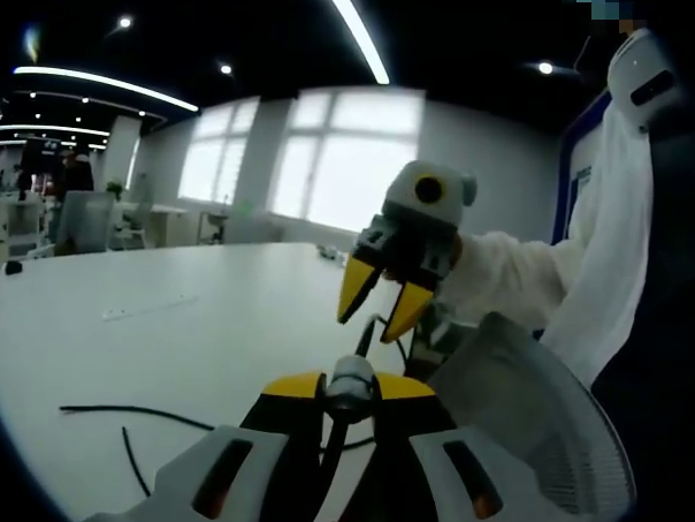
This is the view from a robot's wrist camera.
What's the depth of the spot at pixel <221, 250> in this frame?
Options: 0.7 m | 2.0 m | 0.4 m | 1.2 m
1.2 m
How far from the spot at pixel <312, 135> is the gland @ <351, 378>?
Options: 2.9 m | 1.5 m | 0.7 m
2.9 m
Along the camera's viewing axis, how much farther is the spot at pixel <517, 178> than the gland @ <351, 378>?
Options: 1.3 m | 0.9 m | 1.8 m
1.8 m
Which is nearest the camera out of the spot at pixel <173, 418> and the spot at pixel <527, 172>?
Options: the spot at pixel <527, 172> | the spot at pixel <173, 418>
the spot at pixel <173, 418>
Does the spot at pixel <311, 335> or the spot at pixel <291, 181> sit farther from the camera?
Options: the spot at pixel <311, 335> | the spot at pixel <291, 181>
the spot at pixel <291, 181>
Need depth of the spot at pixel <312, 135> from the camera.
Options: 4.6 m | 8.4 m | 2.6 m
2.6 m
